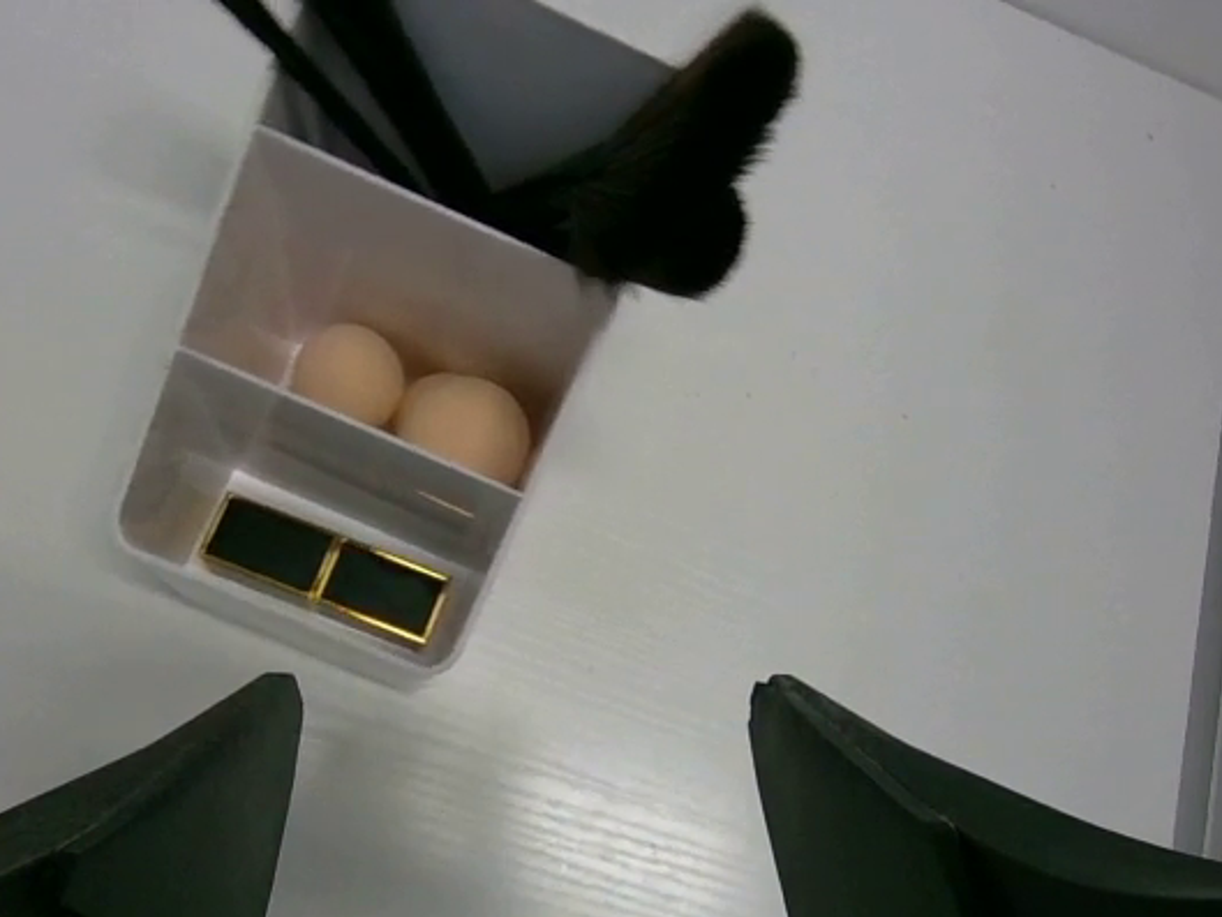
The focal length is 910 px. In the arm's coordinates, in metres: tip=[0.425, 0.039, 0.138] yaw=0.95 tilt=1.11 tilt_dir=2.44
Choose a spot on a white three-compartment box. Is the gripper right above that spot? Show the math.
White three-compartment box: at (322, 243)
Where the gripper would land: (449, 748)
Error right in the picture ≈ -0.043 m
Error up in the picture ≈ 0.129 m
Picture right, in the arm's axes = (cos(yaw), sin(yaw)) = (cos(0.95), sin(0.95)) = (0.582, 0.813)
Picture up, in the arm's axes = (-sin(yaw), cos(yaw)) = (-0.813, 0.582)
Move = error right × picture right + error up × picture up = -0.043 × (0.582, 0.813) + 0.129 × (-0.813, 0.582) = (-0.130, 0.040) m
Goal = tip + move = (0.425, 0.039) + (-0.130, 0.040) = (0.295, 0.079) m
Length of the move = √((-0.130)² + 0.040²) = 0.136 m
Lined up (within 0.02 m)? 0.136 ≥ 0.02, so no
